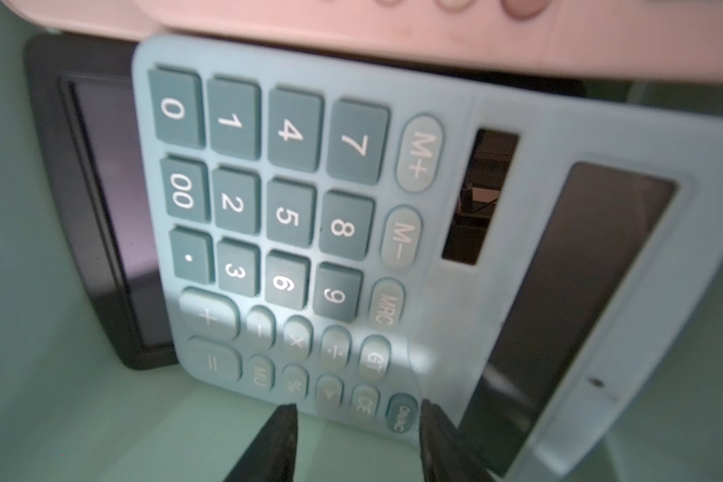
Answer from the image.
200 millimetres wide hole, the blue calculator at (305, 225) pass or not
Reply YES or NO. YES
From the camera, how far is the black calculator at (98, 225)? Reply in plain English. Depth: 102 millimetres.
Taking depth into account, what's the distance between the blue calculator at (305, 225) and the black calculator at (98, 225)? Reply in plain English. Somewhere around 79 millimetres.
